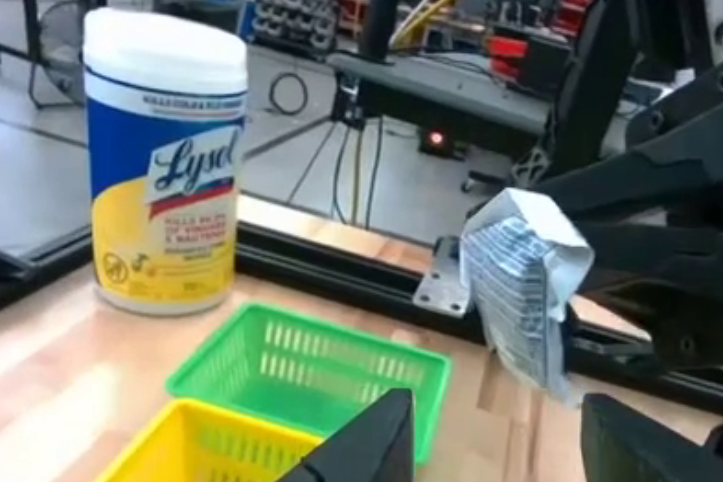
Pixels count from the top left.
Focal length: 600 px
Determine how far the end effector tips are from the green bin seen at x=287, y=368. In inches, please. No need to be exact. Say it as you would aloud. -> Fourteen inches
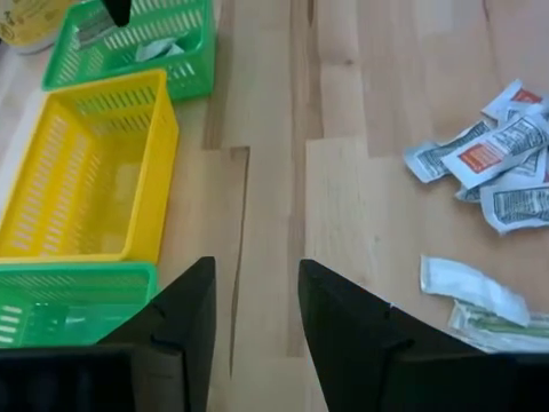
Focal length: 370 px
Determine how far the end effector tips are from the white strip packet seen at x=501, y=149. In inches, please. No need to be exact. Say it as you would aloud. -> Eight inches
